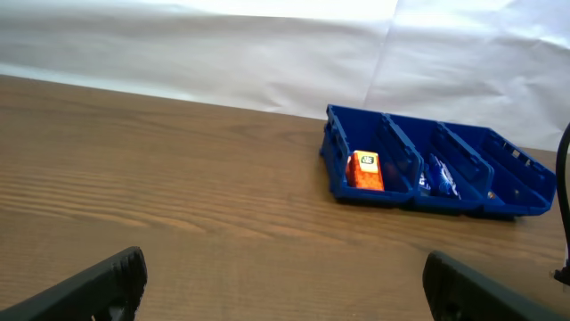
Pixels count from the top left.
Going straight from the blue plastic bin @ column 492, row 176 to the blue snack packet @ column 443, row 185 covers 2.3 inches.
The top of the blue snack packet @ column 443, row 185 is 2.0 inches above the table.
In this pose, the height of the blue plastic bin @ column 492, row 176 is 3.3 inches.
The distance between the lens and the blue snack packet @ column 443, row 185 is 15.6 inches.
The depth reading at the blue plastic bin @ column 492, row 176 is 14.8 inches.
